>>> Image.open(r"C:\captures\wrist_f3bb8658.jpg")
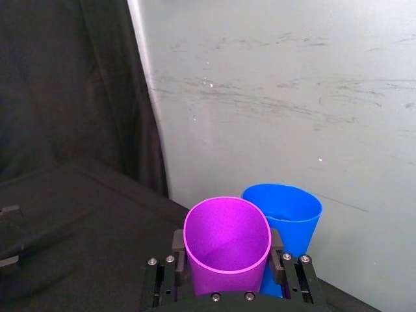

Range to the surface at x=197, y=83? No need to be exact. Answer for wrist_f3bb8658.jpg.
Measured from the camera, the surface at x=197, y=83 is 75 centimeters away.
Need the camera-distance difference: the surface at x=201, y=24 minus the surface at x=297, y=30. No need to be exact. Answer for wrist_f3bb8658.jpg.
The extra depth of the surface at x=201, y=24 over the surface at x=297, y=30 is 16 centimeters.
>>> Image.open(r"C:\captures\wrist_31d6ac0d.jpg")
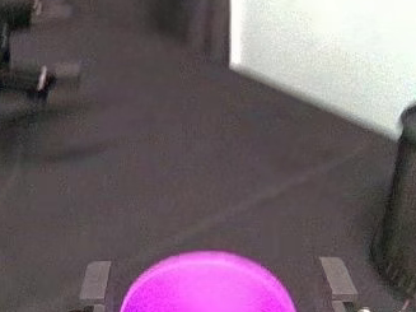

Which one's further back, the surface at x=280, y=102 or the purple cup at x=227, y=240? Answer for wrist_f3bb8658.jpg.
Between the surface at x=280, y=102 and the purple cup at x=227, y=240, the greater distance from the camera belongs to the surface at x=280, y=102.
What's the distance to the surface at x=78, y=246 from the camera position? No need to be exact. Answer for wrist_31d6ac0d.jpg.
Along the camera's viewing axis, the surface at x=78, y=246 is 34 centimeters out.
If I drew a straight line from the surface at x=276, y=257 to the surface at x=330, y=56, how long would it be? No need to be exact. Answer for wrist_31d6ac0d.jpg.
The surface at x=330, y=56 lies at a distance from the surface at x=276, y=257 of about 61 centimeters.
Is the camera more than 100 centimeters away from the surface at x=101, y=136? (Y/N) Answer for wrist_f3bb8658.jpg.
N
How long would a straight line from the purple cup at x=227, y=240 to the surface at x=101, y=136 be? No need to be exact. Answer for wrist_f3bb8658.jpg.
The straight-line distance between the purple cup at x=227, y=240 and the surface at x=101, y=136 is 74 centimeters.
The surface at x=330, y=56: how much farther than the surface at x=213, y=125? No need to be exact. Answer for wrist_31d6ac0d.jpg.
Relative to the surface at x=213, y=125, the surface at x=330, y=56 is further back by 37 centimeters.
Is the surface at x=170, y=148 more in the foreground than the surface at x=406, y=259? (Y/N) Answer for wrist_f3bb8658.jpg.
N
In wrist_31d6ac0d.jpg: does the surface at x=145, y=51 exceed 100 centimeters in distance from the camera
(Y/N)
N
